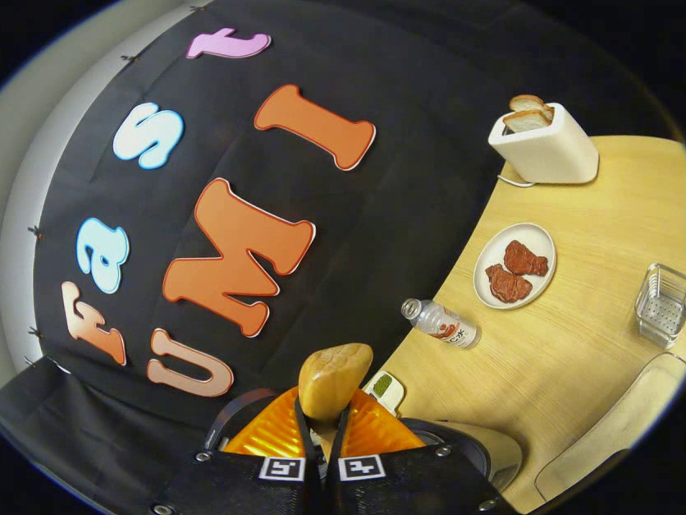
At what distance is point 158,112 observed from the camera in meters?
0.482

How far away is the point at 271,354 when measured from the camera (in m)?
0.689

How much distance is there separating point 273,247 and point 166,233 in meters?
0.294

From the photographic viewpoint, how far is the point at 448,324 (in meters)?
0.437

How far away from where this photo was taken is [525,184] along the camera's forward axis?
0.520m

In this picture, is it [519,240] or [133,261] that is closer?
[519,240]

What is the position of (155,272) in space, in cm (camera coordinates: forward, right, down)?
(57.5, -50.2, 4.0)

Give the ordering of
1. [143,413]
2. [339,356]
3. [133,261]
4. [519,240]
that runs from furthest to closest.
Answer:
[143,413]
[133,261]
[519,240]
[339,356]

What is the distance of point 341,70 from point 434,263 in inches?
26.04

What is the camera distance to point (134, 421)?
22.26 inches

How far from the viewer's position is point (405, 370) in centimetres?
64.6

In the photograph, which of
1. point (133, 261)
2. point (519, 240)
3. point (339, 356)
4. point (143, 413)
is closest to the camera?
point (339, 356)

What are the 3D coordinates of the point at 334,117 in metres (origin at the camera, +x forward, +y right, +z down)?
(0.573, -0.013, -0.401)

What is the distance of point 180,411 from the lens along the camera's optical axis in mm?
706

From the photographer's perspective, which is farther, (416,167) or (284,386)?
(284,386)

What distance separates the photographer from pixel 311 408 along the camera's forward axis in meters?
0.099

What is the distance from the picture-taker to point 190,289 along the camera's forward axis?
597 millimetres

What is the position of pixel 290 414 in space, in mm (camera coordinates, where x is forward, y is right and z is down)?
(97, -22, 80)

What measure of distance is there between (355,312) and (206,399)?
69.9 cm

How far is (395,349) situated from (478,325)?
328 mm

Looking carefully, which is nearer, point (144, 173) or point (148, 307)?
point (144, 173)

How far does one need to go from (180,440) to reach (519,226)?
132.6 centimetres

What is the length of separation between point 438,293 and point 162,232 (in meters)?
0.779
